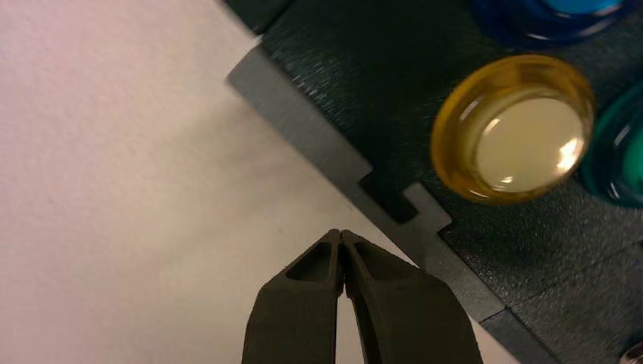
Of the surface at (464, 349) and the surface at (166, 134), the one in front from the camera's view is the surface at (464, 349).
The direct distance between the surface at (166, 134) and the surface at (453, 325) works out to 14.4 centimeters.
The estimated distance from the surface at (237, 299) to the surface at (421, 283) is 15.0 centimeters.
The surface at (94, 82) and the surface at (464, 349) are 17.1 centimeters apart.
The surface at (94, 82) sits 14.5 centimeters from the camera.
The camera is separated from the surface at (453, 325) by 7.1 centimeters.
